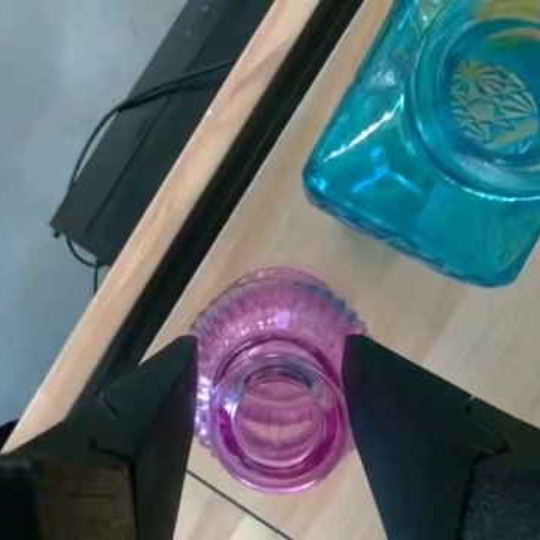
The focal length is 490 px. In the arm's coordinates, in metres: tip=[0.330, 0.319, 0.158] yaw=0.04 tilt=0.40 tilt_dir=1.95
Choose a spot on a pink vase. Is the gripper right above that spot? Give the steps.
Pink vase: at (270, 329)
Where the gripper would land: (278, 357)
Offset right in the image ~ -0.002 m
Offset up in the image ~ 0.006 m
Image right, in the arm's axes = (cos(yaw), sin(yaw)) = (cos(0.04), sin(0.04)) = (0.999, 0.040)
Image up, in the arm's axes = (-sin(yaw), cos(yaw)) = (-0.040, 0.999)
Move = offset right * image right + offset up * image up = -0.002 * (0.999, 0.040) + 0.006 * (-0.040, 0.999) = (-0.002, 0.006) m
Target = tip + move = (0.330, 0.319) + (-0.002, 0.006) = (0.328, 0.325) m
Distance to move = sqrt((-0.002)**2 + 0.006**2) = 0.006 m
Lined up (within 0.02 m)? 0.006 < 0.02, so yes
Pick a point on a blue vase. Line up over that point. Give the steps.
Blue vase: at (491, 111)
Where the gripper would land: (278, 357)
Offset right in the image ~ 0.045 m
Offset up in the image ~ 0.052 m
Image right, in the arm's axes = (cos(yaw), sin(yaw)) = (cos(0.04), sin(0.04)) = (0.999, 0.040)
Image up, in the arm's axes = (-sin(yaw), cos(yaw)) = (-0.040, 0.999)
Move = offset right * image right + offset up * image up = 0.045 * (0.999, 0.040) + 0.052 * (-0.040, 0.999) = (0.043, 0.054) m
Target = tip + move = (0.330, 0.319) + (0.043, 0.054) = (0.373, 0.373) m
Distance to move = sqrt(0.043**2 + 0.054**2) = 0.069 m
Lined up to begin with (within 0.02 m)? 0.069 >= 0.02, so no
